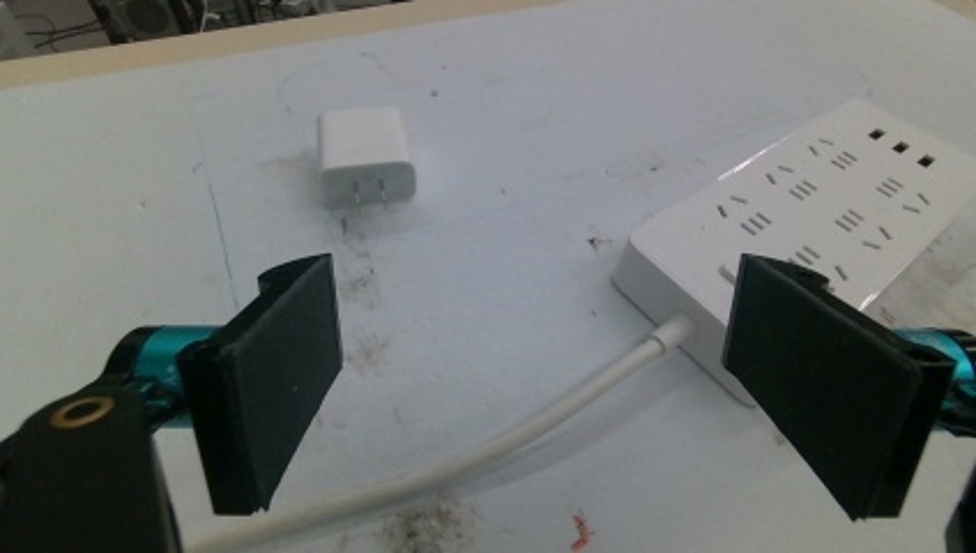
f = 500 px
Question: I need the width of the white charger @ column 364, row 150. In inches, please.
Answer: 1.7 inches.

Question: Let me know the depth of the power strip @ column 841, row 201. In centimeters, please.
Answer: 24.5 centimeters.

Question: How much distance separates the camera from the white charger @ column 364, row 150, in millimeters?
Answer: 247 millimeters.

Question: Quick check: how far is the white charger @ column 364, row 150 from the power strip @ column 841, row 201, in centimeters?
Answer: 23.7 centimeters.

